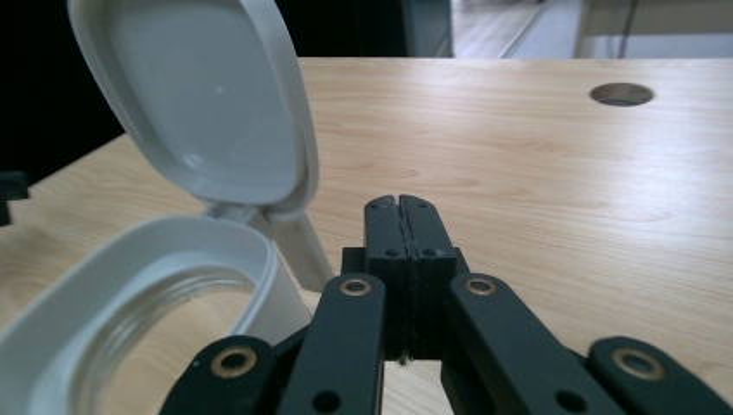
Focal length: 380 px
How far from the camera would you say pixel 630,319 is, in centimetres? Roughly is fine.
I'd say 18 centimetres.
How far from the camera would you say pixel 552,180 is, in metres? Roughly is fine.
0.27 metres or so.
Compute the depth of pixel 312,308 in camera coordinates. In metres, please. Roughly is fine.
About 0.22 metres from the camera.
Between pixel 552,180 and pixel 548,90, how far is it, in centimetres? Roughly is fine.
I get 15 centimetres.
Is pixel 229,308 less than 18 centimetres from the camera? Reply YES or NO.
NO
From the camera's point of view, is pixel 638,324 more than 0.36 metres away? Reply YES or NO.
NO
